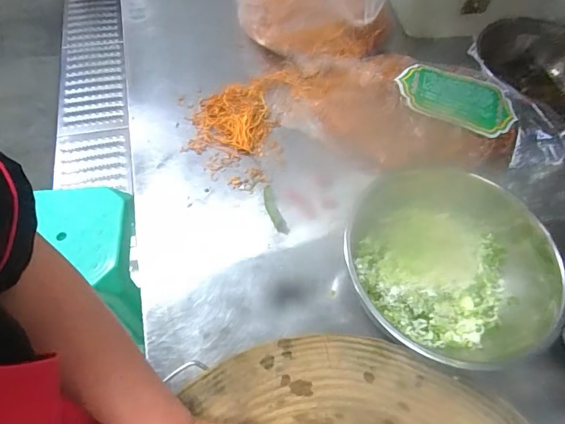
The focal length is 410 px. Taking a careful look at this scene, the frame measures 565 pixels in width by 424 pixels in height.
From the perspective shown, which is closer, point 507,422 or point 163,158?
point 507,422

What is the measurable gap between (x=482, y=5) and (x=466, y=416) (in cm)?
71.6

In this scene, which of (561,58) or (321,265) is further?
(561,58)

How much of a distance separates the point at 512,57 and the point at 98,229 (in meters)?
0.942

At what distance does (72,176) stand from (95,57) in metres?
0.848

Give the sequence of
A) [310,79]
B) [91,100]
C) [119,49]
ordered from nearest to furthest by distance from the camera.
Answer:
[310,79] → [91,100] → [119,49]

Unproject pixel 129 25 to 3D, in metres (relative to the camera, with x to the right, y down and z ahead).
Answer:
(-0.352, -0.429, 0.940)

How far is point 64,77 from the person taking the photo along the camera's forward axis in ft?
6.721

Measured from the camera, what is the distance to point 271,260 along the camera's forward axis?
563 millimetres

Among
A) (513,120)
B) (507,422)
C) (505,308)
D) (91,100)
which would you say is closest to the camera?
(507,422)

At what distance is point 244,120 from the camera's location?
67.0 cm

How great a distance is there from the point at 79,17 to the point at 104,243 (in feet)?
6.491

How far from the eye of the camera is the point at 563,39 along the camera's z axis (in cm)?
73.4

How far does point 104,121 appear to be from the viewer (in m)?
1.801

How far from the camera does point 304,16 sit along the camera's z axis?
2.362ft

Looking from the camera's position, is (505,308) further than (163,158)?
No

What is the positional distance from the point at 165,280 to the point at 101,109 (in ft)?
4.984

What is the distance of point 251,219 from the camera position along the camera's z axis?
1.938 ft

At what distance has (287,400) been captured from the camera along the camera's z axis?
39.5 cm

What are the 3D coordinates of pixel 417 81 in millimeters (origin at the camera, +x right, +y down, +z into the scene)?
(198, -191, 607)

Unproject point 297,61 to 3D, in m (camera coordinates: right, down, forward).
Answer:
(0.028, -0.275, 0.754)

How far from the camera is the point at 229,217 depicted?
59.8 centimetres

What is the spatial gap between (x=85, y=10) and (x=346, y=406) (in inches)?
106.24
